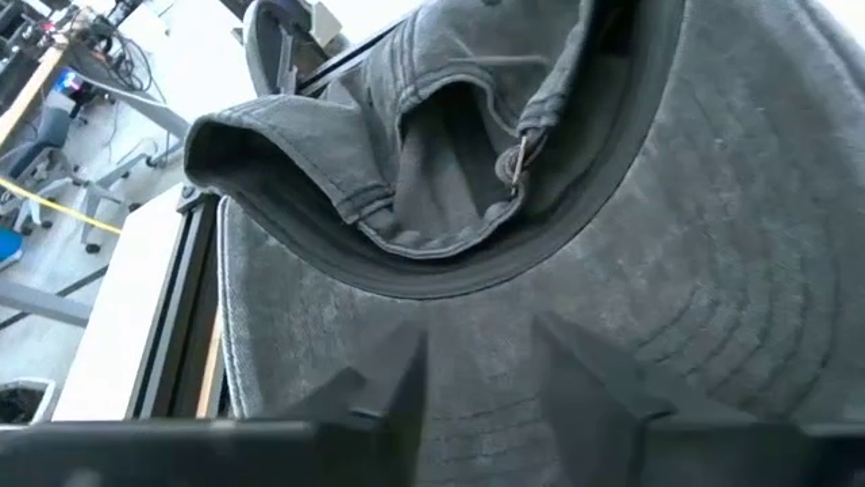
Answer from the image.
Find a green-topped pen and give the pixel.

I can't spot any green-topped pen.

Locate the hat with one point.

(568, 271)

